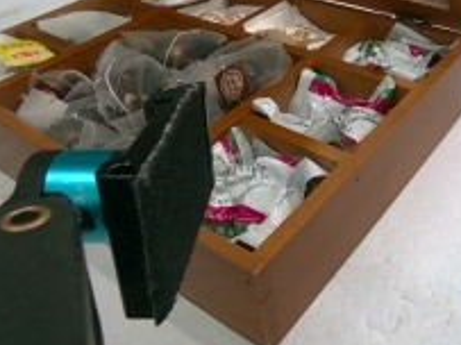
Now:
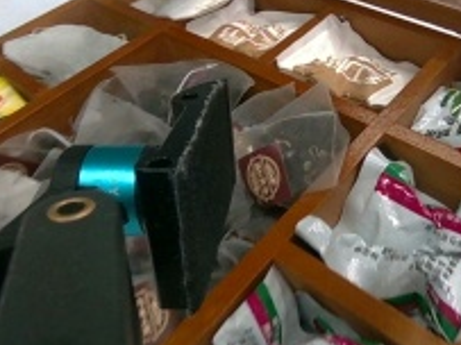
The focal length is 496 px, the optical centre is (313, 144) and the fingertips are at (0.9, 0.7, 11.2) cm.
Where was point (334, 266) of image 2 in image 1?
[277, 122]
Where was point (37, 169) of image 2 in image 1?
[65, 95]
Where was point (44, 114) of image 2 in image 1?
[71, 59]
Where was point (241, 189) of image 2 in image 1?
[216, 95]
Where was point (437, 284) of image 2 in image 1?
[344, 129]
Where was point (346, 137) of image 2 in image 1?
[289, 61]
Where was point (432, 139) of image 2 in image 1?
[349, 64]
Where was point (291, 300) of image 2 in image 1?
[248, 146]
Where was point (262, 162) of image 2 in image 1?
[231, 74]
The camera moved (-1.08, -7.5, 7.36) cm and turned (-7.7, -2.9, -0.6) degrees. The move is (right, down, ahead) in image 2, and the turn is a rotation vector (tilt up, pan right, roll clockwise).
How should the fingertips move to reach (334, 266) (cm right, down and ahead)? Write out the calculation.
Same point in image 1: (277, 122)
Lens distortion: small
Corrected for the turn = (277, 122) rotated by (7.7, 2.9, 0.6) degrees = (302, 54)
Parallax in y = 54 - 266 = -212 px
Pixels from centre = 54 - 144 = -90 px
Depth = (focal length × move down - pixels from centre × move ahead) / parallax = (496 × (-7.5) - (-90) × 7.36) / (-212) = (-3720 - (-662.4)) / (-212) = -3057.6 / (-212) = 14.4 cm
Right of the camera = (x - centre x) × depth / focal length = (334 - 313) × 14.4 / 496 = 0.6 cm
Down from the camera = (y - centre y) × depth / focal length = (266 - 144) × 14.4 / 496 = 3.5 cm
Offset = (right, down, depth) - fingertips = (0.6, 3.5, 14.4) - (0.9, 0.7, 11.2) = (-0.3, 2.8, 3.2) cm
If I closed now, would that point be between the fingertips? no
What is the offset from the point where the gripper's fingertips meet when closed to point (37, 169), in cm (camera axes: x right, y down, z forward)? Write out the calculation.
Same point in image 1: (65, 95)
Lens distortion: small
Corrected for the turn = (65, 95) rotated by (7.7, 2.9, 0.6) degrees = (91, 26)
Parallax in y = 26 - 169 = -143 px
Pixels from centre = 26 - 144 = -118 px
Depth = (focal length × move down - pixels from centre × move ahead) / parallax = (496 × (-7.5) - (-118) × 7.36) / (-143) = (-3720 - (-868.48)) / (-143) = -2851.52 / (-143) = 19.9 cm
Right of the camera = (x - centre x) × depth / focal length = (37 - 313) × 19.9 / 496 = -11.1 cm
Down from the camera = (y - centre y) × depth / focal length = (169 - 144) × 19.9 / 496 = 1.0 cm
Offset = (right, down, depth) - fingertips = (-11.1, 1.0, 19.9) - (0.9, 0.7, 11.2) = (-12.0, 0.3, 8.7) cm
If I closed now, would that point be between the fingertips? no
